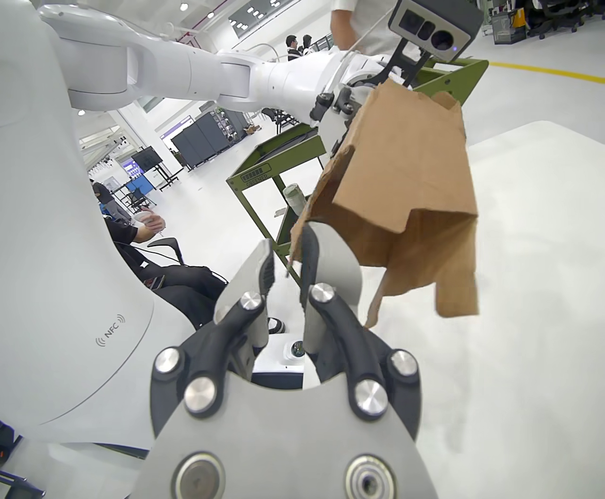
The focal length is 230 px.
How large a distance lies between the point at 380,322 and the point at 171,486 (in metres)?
0.353

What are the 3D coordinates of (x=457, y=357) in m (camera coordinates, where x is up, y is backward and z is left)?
(-0.134, -0.263, -0.207)

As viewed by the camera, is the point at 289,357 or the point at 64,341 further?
the point at 289,357

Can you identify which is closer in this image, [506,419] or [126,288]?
[506,419]

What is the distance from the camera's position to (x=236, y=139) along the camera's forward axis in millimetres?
4883

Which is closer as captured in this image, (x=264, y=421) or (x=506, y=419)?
(x=264, y=421)

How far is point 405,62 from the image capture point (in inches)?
8.57

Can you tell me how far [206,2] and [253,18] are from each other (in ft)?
3.546

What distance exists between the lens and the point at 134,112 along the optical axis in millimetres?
4981

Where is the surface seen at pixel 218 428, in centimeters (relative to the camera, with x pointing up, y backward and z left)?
(-4.3, -5.2, 1.6)

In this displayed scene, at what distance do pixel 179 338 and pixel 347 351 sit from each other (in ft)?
1.139

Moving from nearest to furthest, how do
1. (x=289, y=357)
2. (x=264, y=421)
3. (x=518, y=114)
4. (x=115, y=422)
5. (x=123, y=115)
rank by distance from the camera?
(x=264, y=421) → (x=115, y=422) → (x=289, y=357) → (x=518, y=114) → (x=123, y=115)

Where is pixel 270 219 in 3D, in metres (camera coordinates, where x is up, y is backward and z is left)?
(0.244, -2.142, 0.180)

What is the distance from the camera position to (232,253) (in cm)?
201.7

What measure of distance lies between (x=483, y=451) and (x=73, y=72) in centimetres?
63.2

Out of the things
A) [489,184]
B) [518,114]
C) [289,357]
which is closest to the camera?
[489,184]

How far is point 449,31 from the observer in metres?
0.153

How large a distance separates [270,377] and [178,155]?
594.4cm

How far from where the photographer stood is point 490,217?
14.23 inches

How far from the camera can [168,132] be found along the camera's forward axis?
5289 millimetres

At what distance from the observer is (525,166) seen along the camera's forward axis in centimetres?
39.1

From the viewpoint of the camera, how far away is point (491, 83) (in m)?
2.150

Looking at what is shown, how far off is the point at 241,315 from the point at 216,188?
399.8cm
